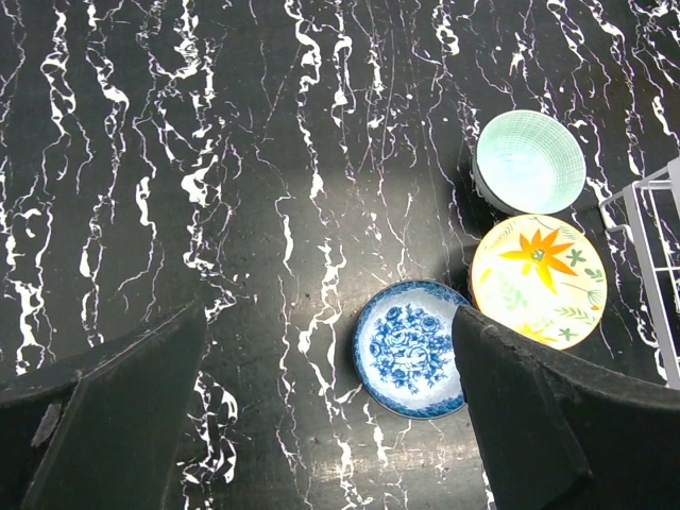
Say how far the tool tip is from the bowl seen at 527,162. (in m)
0.371 m.
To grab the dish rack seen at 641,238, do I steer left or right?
Right.
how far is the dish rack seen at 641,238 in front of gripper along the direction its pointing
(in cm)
19.0 cm.
